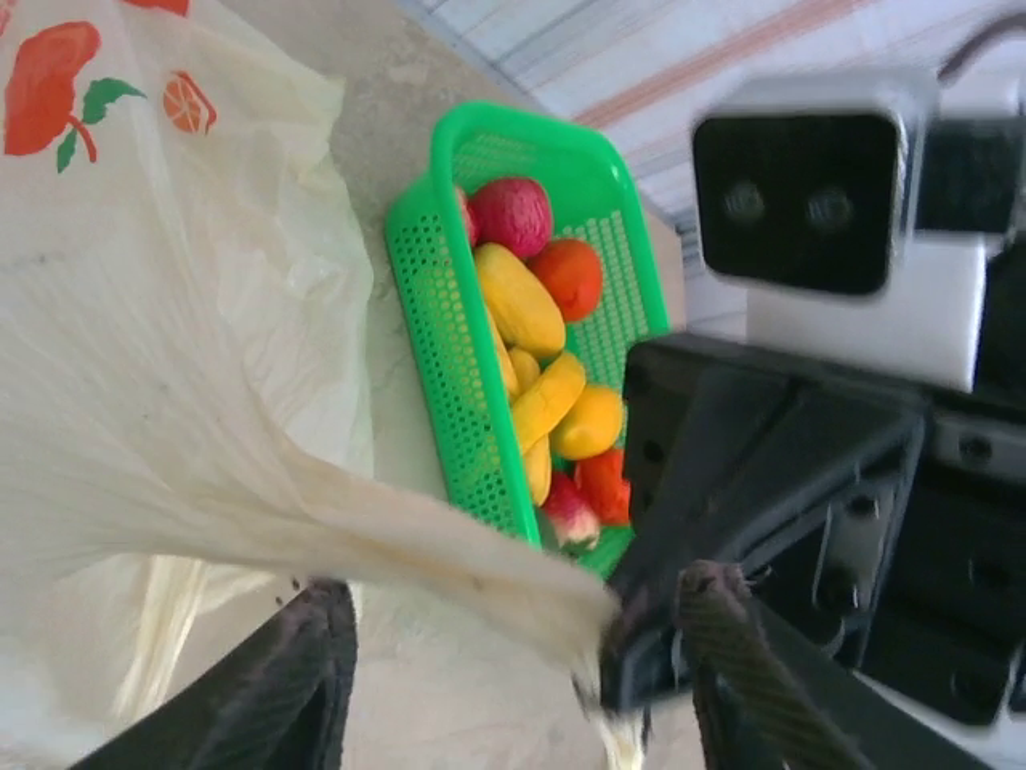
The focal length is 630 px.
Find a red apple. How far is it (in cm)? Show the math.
Pixel: (510, 207)
Edges: (501, 178), (526, 259)
Size in pixels = √((526 − 501)² + (259 − 178)²) = 85 px
True size ≈ 6.6 cm
Distance from the camera = focal length × true size ÷ size in pixels = 630 × 6.6 ÷ 85 = 48.9 cm
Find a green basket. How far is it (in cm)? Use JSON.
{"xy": [483, 143], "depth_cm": 44.1}
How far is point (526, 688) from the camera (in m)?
0.499
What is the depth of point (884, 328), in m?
0.144
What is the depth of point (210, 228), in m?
0.352
